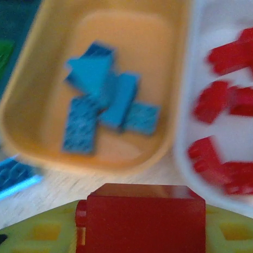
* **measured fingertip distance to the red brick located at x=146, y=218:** 3.1 centimetres
